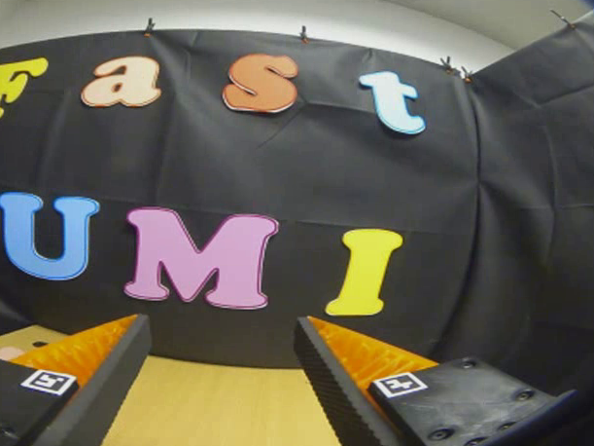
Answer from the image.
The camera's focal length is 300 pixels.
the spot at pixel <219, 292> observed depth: 0.709 m.
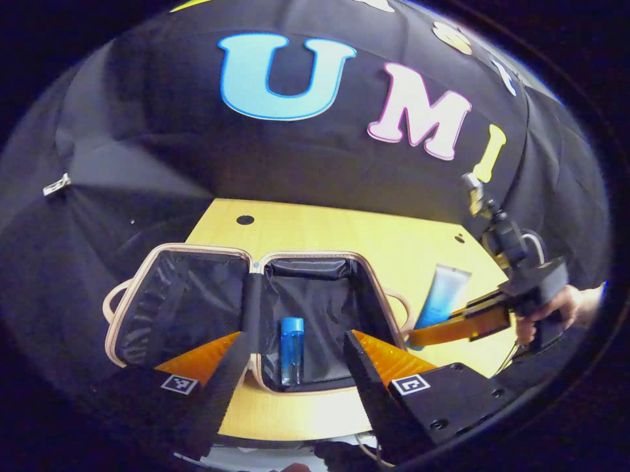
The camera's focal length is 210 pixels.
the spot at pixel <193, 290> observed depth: 0.311 m.
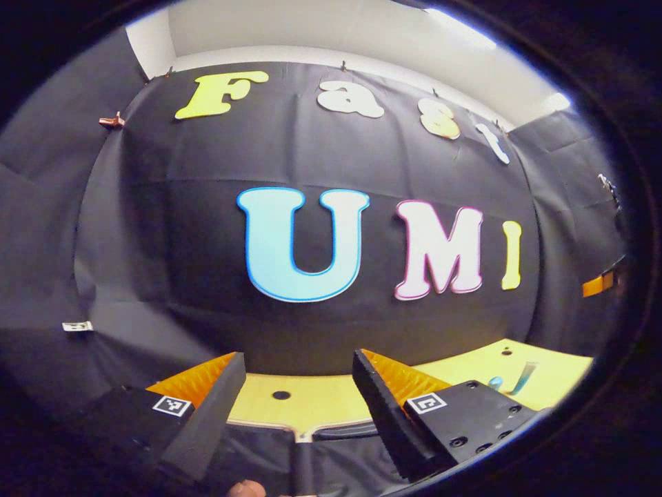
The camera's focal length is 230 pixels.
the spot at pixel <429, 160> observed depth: 0.637 m.
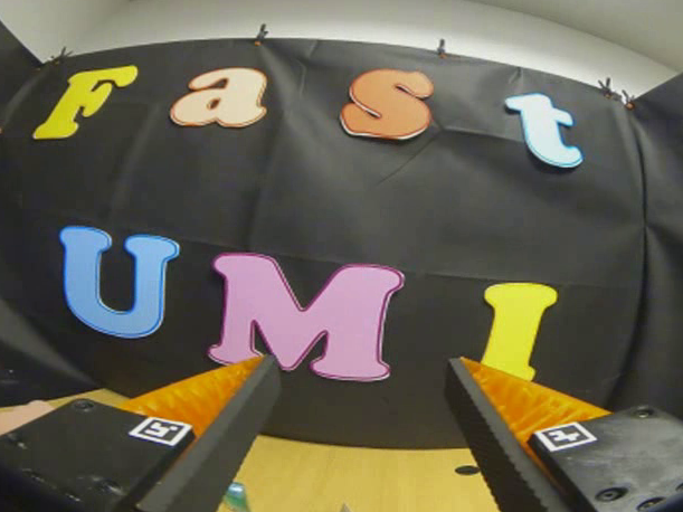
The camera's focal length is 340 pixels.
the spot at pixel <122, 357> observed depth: 0.702 m.
